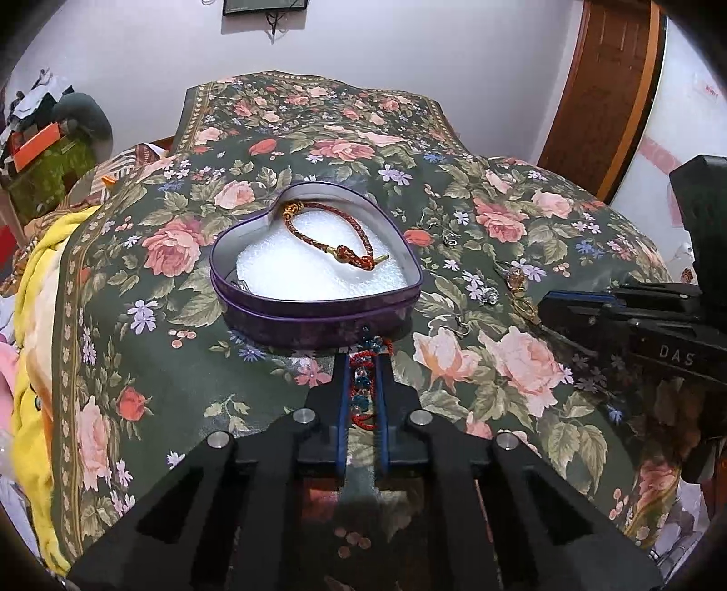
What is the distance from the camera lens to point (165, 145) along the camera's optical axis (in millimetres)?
647

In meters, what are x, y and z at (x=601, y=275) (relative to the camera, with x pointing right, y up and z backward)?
(0.183, 0.014, -0.158)

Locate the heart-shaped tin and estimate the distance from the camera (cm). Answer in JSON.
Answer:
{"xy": [318, 314], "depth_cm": 11.2}

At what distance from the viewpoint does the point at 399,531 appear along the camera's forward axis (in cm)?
7.2

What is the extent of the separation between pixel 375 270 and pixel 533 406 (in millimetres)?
110

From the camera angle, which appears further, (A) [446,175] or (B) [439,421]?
(A) [446,175]

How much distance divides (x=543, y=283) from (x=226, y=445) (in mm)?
214

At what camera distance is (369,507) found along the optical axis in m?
0.078

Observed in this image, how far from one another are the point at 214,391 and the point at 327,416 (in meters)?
0.054

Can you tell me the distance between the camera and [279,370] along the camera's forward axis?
0.116m

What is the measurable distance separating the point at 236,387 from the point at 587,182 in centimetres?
215.5

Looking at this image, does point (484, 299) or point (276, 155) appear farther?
point (276, 155)

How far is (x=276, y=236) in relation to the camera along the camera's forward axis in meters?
0.144

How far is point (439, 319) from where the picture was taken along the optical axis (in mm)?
150

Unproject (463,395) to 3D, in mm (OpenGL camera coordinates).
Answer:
(46, -48, -119)

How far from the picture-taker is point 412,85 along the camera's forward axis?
1.266 metres

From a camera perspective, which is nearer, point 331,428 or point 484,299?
point 331,428

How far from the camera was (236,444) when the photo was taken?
0.064 meters

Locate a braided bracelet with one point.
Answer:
(332,232)
